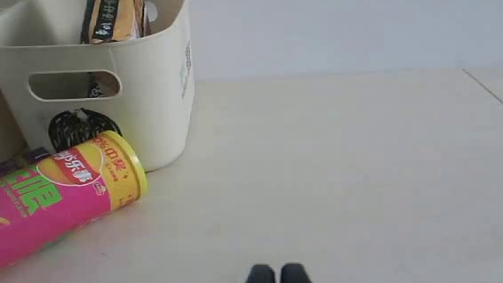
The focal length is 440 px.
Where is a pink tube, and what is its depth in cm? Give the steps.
Position in the image: (62, 197)
Opposite edges: (43, 159), (76, 227)
Span in pixels = sqrt((76 - 43)^2 + (227 - 159)^2) = 76 px
Actual span ≈ 6.2 cm
Distance = focal length * actual span / span in pixels = 440 * 6.2 / 76 = 35.9 cm
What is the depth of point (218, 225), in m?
0.398
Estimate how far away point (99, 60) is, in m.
0.380
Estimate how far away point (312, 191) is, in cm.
43.5
